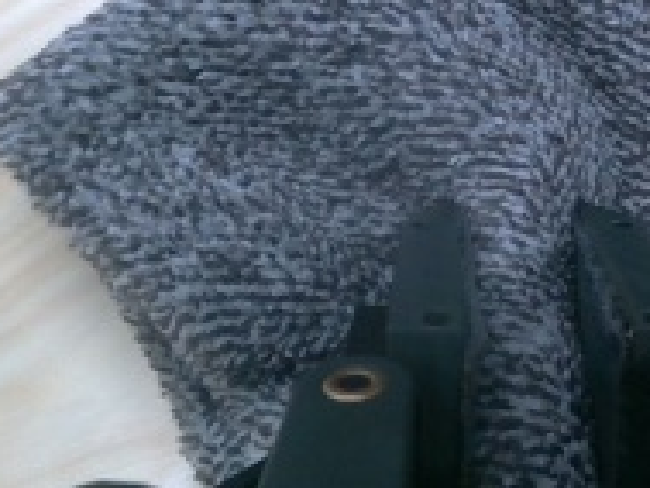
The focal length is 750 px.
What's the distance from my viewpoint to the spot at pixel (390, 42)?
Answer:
92 mm from the camera.
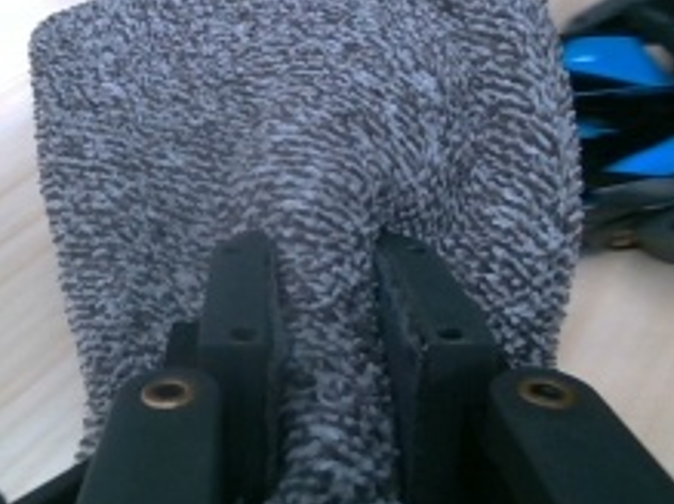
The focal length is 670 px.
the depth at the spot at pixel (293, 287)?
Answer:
Approximately 89 mm.
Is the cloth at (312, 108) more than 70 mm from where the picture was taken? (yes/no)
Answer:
yes
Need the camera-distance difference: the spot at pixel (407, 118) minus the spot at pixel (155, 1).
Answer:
Something like -26 mm.
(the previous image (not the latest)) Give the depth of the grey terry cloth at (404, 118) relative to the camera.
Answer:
Around 91 mm.
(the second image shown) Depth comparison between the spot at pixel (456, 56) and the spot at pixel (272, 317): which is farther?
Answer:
The spot at pixel (456, 56) is the farther one.
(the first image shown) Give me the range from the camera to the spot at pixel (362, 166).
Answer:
Looks like 91 mm.
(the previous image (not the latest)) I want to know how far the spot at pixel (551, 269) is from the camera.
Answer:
Roughly 85 mm.
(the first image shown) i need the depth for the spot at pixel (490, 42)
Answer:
Approximately 94 mm.
